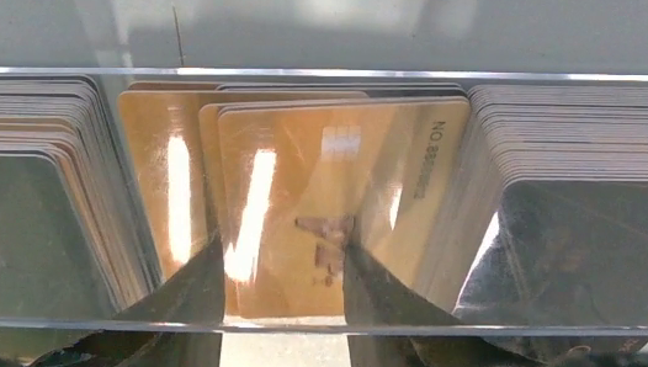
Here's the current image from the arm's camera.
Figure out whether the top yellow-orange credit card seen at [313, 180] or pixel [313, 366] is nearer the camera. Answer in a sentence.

Between pixel [313, 366] and the top yellow-orange credit card seen at [313, 180], the one more in the foreground is the top yellow-orange credit card seen at [313, 180].

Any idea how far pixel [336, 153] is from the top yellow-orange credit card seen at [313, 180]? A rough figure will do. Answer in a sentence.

The direct distance between pixel [336, 153] and the top yellow-orange credit card seen at [313, 180] works out to 1 cm.

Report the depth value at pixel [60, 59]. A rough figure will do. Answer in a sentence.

The camera is separated from pixel [60, 59] by 11 cm.

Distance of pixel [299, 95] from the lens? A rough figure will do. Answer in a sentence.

The depth of pixel [299, 95] is 11 cm.

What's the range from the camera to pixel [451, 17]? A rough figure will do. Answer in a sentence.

The camera sees pixel [451, 17] at a depth of 11 cm.

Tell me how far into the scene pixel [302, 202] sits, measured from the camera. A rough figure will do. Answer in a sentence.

The camera is separated from pixel [302, 202] by 13 cm.

